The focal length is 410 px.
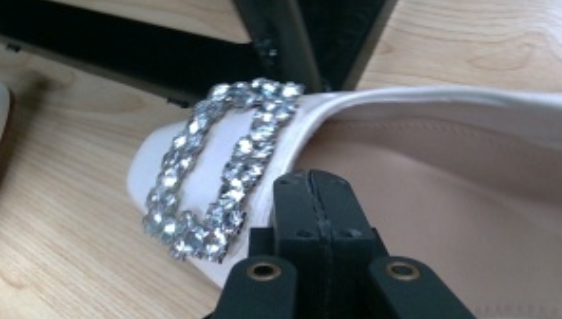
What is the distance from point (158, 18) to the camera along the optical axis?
0.214 m

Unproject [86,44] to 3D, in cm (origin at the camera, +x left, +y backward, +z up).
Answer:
(9.6, -20.4, 5.6)

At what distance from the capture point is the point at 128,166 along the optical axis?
0.180 meters

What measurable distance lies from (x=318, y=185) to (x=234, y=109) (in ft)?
0.149

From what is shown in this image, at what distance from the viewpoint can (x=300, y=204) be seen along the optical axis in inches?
3.46

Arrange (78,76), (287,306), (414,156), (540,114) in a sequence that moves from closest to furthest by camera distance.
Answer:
(287,306) < (540,114) < (414,156) < (78,76)

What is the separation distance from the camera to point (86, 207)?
0.177 meters

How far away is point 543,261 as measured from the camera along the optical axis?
0.320 ft

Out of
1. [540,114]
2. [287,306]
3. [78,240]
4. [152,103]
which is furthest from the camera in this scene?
[152,103]

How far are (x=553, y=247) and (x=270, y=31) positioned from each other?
0.297 ft

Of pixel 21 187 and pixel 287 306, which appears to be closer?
pixel 287 306

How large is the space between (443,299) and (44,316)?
16.1 centimetres

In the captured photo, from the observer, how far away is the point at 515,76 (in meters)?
0.147

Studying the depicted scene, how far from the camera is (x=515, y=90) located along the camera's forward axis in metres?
0.145

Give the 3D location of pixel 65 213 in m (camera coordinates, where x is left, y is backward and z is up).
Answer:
(0.095, -0.179, -0.024)

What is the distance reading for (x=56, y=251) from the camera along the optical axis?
0.565 ft

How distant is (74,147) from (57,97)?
3.6 centimetres

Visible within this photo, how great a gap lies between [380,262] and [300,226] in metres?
0.016

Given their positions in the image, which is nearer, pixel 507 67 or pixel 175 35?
pixel 507 67

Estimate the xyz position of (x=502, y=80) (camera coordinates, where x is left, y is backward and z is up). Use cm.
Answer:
(-7.8, -14.7, 2.8)

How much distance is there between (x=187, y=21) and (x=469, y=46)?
0.129 meters

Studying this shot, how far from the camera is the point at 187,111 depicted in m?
0.183
